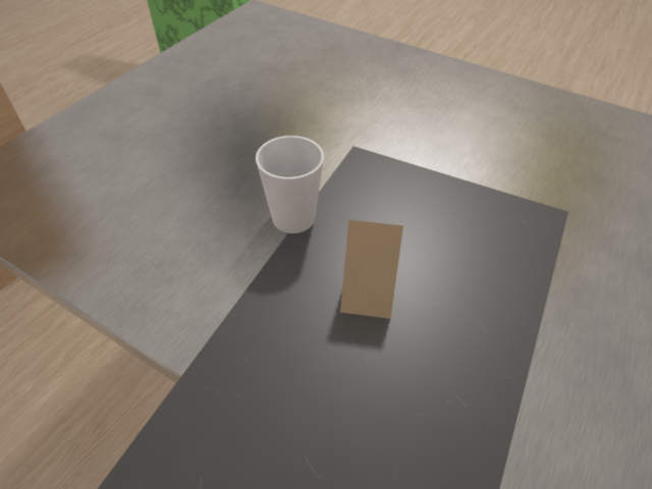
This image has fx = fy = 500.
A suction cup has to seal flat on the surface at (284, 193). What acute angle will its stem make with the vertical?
83 degrees.
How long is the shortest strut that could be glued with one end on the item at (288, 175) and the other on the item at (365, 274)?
8.2 cm.
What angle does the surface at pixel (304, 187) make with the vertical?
7 degrees.
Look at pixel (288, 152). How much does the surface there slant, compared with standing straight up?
7 degrees.
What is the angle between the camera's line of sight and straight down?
41 degrees.
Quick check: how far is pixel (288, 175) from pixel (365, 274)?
18.8 cm.
